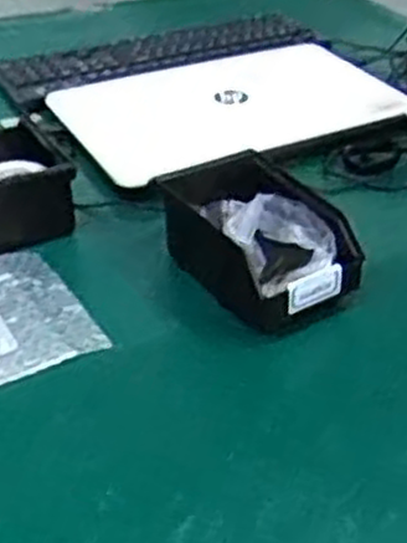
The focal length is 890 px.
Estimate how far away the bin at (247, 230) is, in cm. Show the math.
Endpoints: (176, 172), (329, 314)
Real size ≈ 18.2 cm
Size in pixels = √((329 - 176)² + (314 - 172)²) = 209 px
Depth = focal length · real size / size in pixels = 890 · 18.2 / 209 = 77.5 cm
